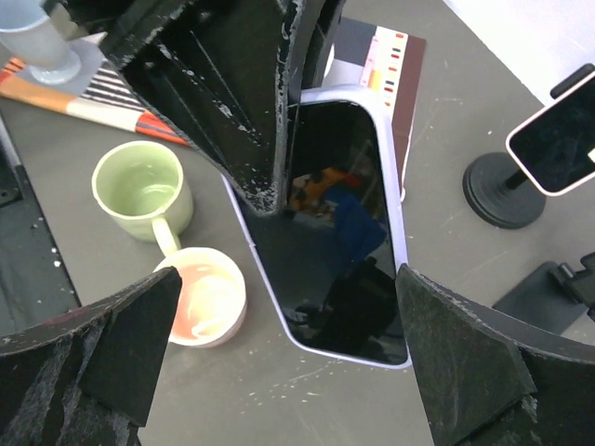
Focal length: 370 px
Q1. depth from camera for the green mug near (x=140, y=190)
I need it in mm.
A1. 430

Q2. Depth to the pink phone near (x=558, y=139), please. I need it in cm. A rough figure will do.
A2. 33

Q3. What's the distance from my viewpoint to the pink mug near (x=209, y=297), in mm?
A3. 404

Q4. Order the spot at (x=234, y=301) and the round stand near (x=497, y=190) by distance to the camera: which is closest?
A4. spot at (x=234, y=301)

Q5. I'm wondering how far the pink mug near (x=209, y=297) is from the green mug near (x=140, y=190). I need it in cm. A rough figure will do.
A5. 15

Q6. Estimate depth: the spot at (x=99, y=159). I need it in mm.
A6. 459

